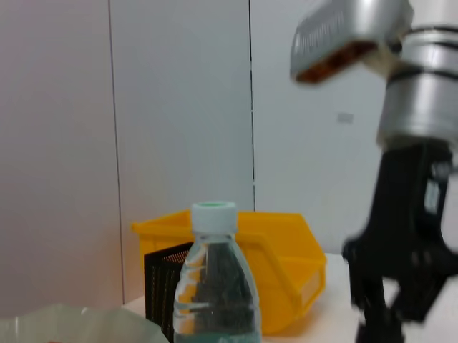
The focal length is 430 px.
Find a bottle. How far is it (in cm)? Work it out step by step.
Location: (215, 286)
Endpoints: (181, 272), (251, 272)
Apparent size = 251 − 181 = 70 px
True size ≈ 4.8 cm
Depth = focal length × true size / apparent size = 430 × 4.8 / 70 = 29.5 cm
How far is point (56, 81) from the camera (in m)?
0.530
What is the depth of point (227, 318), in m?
0.282
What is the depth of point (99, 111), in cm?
58.8
